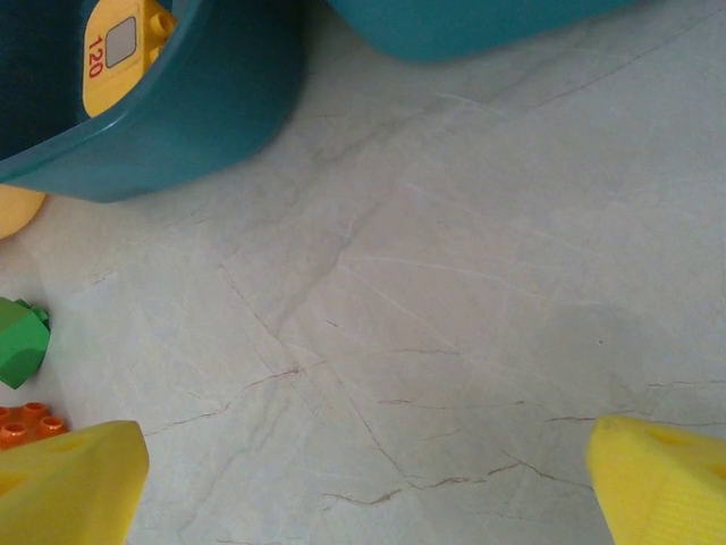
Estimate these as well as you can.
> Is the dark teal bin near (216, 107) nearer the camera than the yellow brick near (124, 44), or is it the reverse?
the dark teal bin
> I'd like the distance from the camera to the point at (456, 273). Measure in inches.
about 5.8 in
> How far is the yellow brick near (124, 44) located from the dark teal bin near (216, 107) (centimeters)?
about 7.5 cm
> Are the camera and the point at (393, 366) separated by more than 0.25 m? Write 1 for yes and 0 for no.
0
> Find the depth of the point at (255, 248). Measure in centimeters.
about 18.4 cm
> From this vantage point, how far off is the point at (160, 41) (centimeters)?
about 18.6 cm
